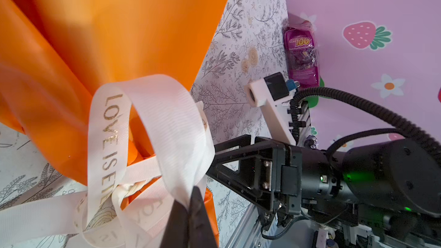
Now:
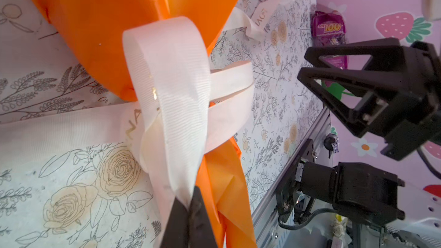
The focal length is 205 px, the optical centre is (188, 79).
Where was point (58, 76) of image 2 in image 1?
[38, 174]
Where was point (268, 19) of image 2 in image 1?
[237, 50]
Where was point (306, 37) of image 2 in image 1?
[279, 52]
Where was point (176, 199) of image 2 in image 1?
on the gripper
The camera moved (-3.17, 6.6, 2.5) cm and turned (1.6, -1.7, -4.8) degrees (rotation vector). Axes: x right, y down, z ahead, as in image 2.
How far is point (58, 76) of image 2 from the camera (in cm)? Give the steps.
In image 1: (38, 174)
Lens distortion: small, but non-square pixels can throw off triangulation
Depth: about 13.7 cm
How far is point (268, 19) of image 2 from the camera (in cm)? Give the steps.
In image 1: (237, 50)
Lens distortion: small
Without the rotation = (237, 50) rotated by (-1.6, 1.7, 4.8) degrees = (245, 60)
Disparity in y = 60 - 19 = 41 px
Pixels from centre = 60 - 79 = -19 px
Depth = (focal length * move down - pixels from centre * move ahead) / disparity = (205 * 6.6 - (-19) * 2.5) / 41 = (1353 - (-47.5)) / 41 = 1400.5 / 41 = 34.2 cm
